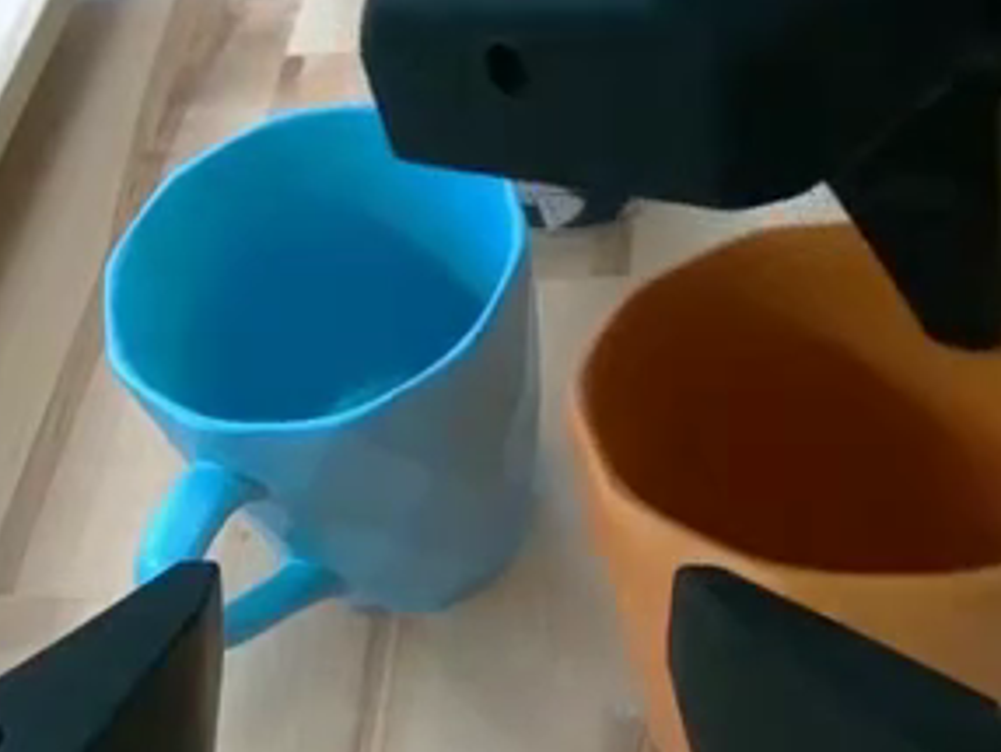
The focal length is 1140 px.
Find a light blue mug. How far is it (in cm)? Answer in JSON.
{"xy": [320, 351], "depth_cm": 29.9}
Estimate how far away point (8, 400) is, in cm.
36.1
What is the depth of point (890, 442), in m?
0.215
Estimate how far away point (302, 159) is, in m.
0.258
